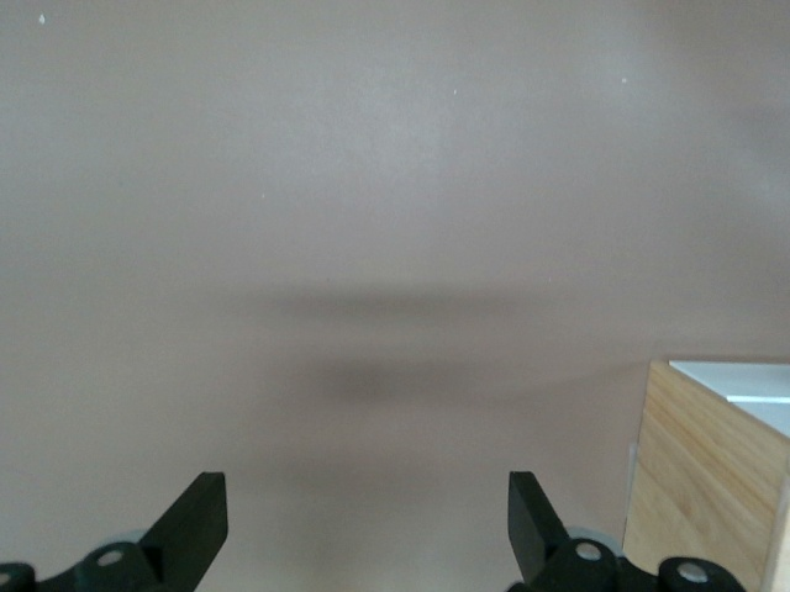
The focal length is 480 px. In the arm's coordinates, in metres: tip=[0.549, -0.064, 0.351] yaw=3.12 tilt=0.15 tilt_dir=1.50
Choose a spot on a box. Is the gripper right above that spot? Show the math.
Box: pixel (711, 482)
Spot straight below the gripper: (391, 280)
Gap right in the picture ≈ 0.296 m
Gap up in the picture ≈ -0.173 m
Picture right, in the arm's axes = (cos(yaw), sin(yaw)) = (cos(3.12), sin(3.12)) = (-1.000, 0.022)
Picture up, in the arm's axes = (-sin(yaw), cos(yaw)) = (-0.022, -1.000)
Move = gap right * picture right + gap up * picture up = 0.296 * (-1.000, 0.022) + (-0.173) * (-0.022, -1.000) = (-0.292, 0.180) m
New position = tip + move = (0.549, -0.064) + (-0.292, 0.180) = (0.257, 0.116) m
Length of the move = sqrt((-0.292)^2 + 0.180^2) = 0.343 m
Lined up (within 0.02 m)? 0.343 >= 0.02, so no
